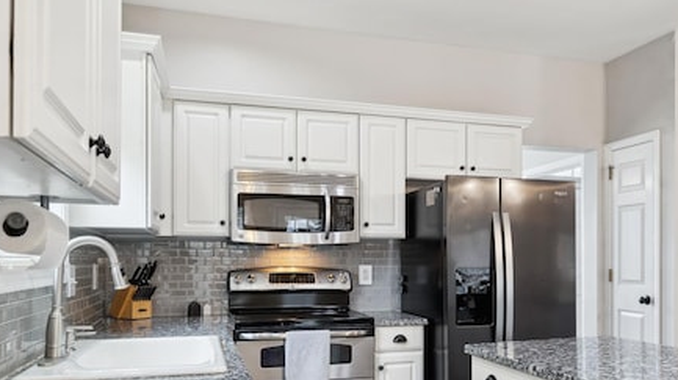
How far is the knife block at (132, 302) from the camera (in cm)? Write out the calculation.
Endpoints: (110, 302), (152, 302)
Actual size ~ 22.8 cm
Size in the image = 152 - 110 = 42 px
Focal length ~ 590 px
Distance from the camera = focal length * actual size / size in the image = 590 * 22.8 / 42 = 320.3 cm
